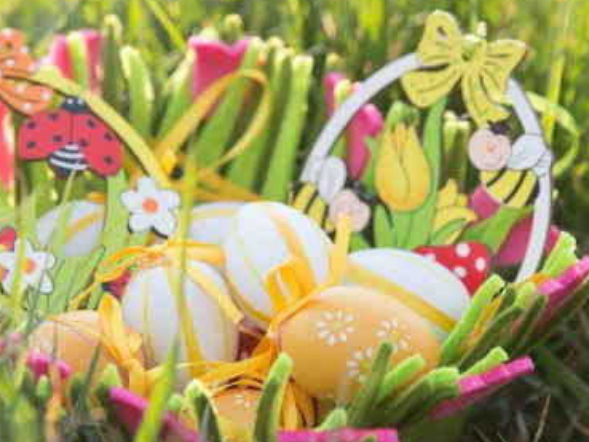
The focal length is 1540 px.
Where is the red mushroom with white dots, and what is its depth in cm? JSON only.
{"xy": [463, 262], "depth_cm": 62.4}
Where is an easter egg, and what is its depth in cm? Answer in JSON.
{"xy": [351, 340], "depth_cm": 54.9}
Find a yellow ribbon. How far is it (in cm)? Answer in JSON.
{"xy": [283, 313], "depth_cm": 56.1}
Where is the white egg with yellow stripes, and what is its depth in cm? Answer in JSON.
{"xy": [268, 252], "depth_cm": 58.5}
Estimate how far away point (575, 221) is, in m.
0.716
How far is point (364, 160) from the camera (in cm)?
67.1
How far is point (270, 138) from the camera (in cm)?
68.2
